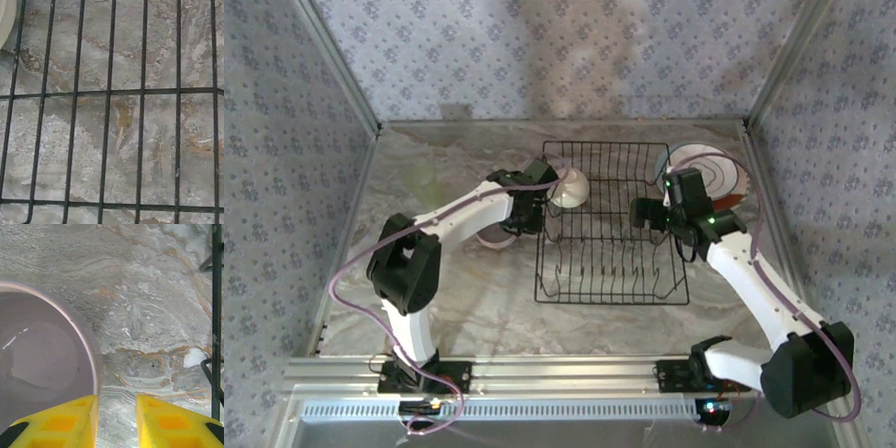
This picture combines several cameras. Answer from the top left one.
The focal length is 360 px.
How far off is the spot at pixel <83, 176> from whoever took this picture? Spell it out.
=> Eleven inches
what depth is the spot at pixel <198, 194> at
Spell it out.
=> Ten inches
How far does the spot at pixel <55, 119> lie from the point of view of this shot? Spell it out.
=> Twelve inches
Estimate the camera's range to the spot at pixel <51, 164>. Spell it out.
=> Eleven inches
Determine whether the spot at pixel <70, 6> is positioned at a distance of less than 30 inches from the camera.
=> Yes
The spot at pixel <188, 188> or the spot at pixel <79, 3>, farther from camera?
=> The spot at pixel <79, 3>
